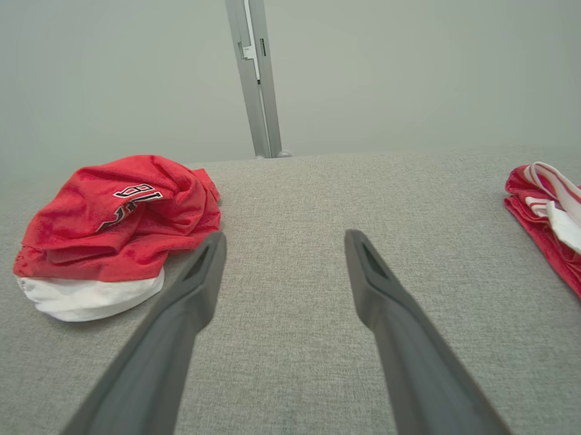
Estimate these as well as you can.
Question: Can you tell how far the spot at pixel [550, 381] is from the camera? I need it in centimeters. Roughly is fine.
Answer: 16 centimeters

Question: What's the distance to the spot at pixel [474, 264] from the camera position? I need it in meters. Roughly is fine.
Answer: 0.23 meters

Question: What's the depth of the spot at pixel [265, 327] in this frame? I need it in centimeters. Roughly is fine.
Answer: 20 centimeters

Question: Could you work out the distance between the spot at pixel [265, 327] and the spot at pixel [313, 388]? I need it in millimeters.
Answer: 49 millimeters

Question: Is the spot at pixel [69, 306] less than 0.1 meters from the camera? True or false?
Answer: false

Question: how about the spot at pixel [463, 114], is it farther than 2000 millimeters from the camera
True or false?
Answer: false

